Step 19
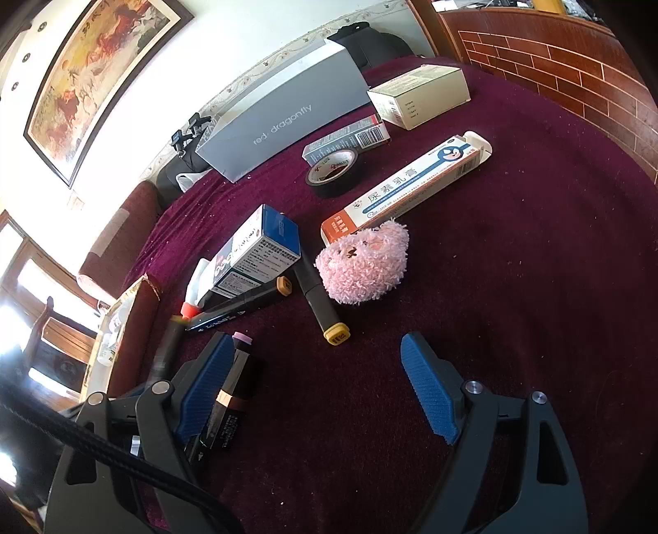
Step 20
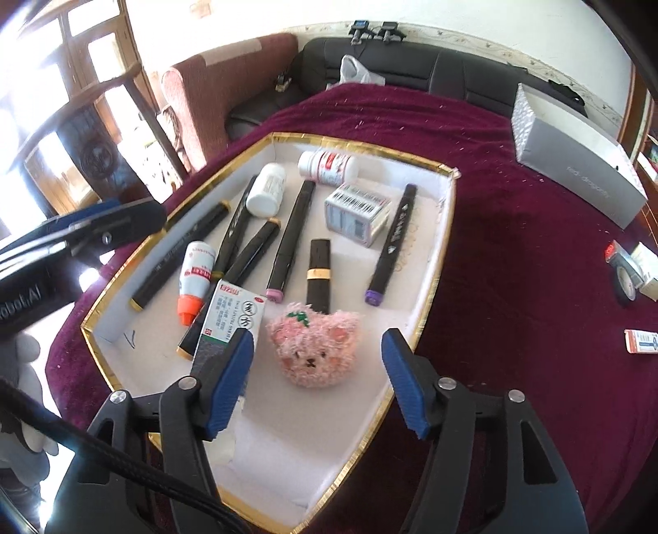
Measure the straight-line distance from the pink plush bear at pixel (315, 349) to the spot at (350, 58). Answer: around 1279mm
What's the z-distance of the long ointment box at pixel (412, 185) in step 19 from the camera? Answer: around 153mm
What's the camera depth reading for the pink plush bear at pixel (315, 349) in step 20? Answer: around 138mm
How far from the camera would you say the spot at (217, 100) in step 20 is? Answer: around 997mm
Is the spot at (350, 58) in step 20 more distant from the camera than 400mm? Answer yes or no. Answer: yes
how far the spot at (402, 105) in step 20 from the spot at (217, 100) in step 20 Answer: around 1044mm
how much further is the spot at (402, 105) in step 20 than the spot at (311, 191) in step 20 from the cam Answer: around 151mm
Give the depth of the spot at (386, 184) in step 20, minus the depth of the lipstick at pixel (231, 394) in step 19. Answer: 122mm
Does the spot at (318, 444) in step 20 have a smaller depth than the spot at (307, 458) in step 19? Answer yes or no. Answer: no
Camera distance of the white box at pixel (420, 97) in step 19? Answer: around 197mm
